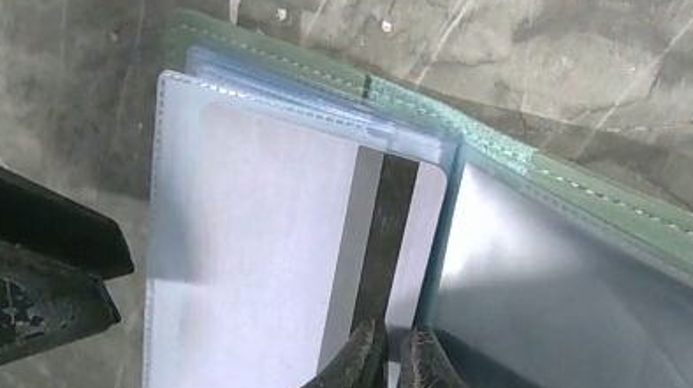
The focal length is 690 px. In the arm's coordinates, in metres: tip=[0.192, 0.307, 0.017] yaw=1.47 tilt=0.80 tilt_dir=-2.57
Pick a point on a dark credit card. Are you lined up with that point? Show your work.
Dark credit card: at (384, 234)
Going straight down, the gripper lands at: (428, 321)
Offset right in the picture ≈ -0.005 m
Offset up in the picture ≈ 0.022 m
Picture right, in the arm's axes = (cos(yaw), sin(yaw)) = (cos(1.47), sin(1.47)) = (0.101, 0.995)
Picture up, in the arm's axes = (-sin(yaw), cos(yaw)) = (-0.995, 0.101)
Move = offset right × picture right + offset up × picture up = -0.005 × (0.101, 0.995) + 0.022 × (-0.995, 0.101) = (-0.022, -0.003) m
New position = tip + move = (0.192, 0.307) + (-0.022, -0.003) = (0.170, 0.304) m
Distance to move = √((-0.022)² + (-0.003)²) = 0.022 m
Lined up (within 0.02 m)? 0.022 ≥ 0.02, so no
